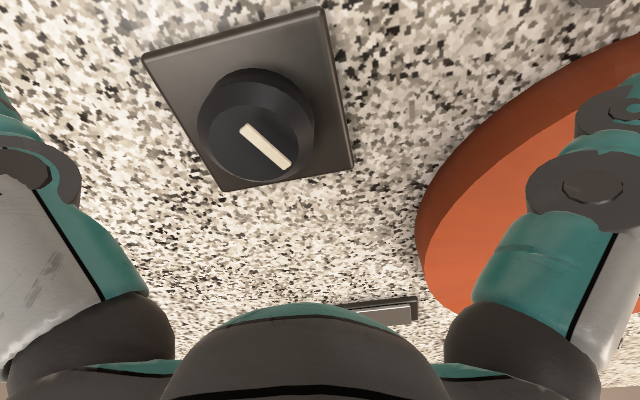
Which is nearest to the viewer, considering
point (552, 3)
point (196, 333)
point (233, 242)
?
point (552, 3)

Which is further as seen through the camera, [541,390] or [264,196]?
[264,196]

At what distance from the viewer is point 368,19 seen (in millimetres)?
151

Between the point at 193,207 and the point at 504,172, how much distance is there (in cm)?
22.0

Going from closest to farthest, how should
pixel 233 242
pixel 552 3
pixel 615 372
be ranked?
1. pixel 552 3
2. pixel 233 242
3. pixel 615 372

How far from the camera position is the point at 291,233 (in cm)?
26.6

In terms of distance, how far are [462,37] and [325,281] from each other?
0.804ft

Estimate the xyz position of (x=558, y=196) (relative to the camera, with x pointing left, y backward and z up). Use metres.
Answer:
(-0.051, -0.065, 0.001)

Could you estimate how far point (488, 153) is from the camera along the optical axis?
0.177 m

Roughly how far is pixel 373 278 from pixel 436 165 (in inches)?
5.88

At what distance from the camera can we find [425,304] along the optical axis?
35.4cm

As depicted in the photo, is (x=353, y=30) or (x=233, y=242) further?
(x=233, y=242)

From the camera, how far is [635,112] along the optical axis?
69 millimetres

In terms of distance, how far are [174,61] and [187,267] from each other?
0.683 ft

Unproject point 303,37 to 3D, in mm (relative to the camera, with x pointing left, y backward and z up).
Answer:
(8, -150, 80)

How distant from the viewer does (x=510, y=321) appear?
0.177 ft

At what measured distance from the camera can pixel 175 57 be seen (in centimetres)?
15.6

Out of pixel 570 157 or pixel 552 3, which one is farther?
pixel 552 3

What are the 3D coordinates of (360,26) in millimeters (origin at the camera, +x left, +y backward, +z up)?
(-21, -154, 88)

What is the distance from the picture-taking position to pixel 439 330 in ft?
1.325

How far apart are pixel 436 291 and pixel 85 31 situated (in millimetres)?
299

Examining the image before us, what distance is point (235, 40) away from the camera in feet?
0.494

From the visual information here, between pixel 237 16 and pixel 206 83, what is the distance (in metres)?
0.038
